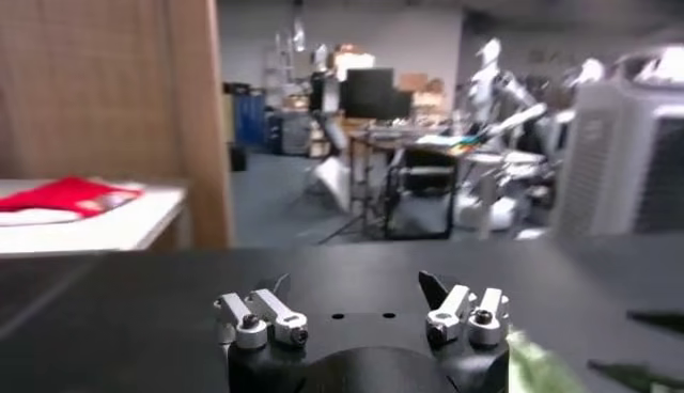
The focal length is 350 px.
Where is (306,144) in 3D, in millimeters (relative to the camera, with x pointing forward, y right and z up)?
(6410, -664, 967)

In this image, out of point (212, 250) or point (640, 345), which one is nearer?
point (640, 345)

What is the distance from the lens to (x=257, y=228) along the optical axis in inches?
116.53

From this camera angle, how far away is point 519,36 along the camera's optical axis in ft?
23.281

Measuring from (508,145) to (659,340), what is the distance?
2.583 m

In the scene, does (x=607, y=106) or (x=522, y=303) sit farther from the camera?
(x=607, y=106)

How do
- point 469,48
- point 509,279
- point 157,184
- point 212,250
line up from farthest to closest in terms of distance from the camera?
point 469,48
point 157,184
point 212,250
point 509,279

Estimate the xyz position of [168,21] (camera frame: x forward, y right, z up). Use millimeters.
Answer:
(1218, -611, 616)

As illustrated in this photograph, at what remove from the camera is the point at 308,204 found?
3.622m

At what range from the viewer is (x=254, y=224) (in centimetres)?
304.5

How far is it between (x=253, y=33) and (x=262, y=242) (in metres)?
5.975

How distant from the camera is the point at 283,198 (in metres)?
3.839

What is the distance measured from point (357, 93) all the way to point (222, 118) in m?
1.445

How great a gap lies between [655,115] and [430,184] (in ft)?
10.116

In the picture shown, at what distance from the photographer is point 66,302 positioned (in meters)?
0.446

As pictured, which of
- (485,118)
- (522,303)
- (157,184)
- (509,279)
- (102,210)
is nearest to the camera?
(522,303)

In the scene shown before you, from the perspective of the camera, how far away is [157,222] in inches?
31.32

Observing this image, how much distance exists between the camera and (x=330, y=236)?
103.64 inches

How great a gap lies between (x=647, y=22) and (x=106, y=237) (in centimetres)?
978.4

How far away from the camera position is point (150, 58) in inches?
48.53

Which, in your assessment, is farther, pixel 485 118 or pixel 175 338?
pixel 485 118

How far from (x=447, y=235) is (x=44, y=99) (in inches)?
92.67

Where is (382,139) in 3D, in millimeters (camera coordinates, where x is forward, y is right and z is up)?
(2629, 295, 437)
